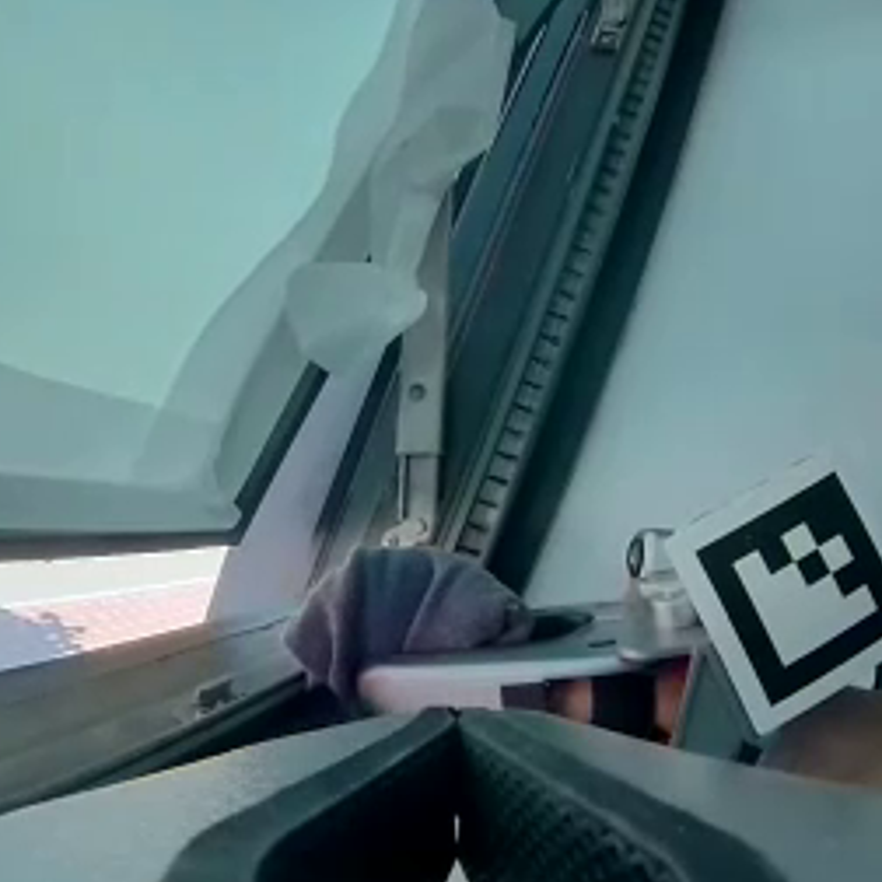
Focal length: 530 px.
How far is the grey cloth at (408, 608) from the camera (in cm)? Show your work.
True size ≈ 8.4 cm
Edge pixels: (296, 654), (490, 575)
Size in pixels = √((490 - 296)² + (654 - 575)²) = 209 px
Depth = focal length × true size / size in pixels = 530 × 8.4 / 209 = 21.3 cm
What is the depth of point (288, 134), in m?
0.267
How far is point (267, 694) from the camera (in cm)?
18.5
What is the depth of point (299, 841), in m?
0.063
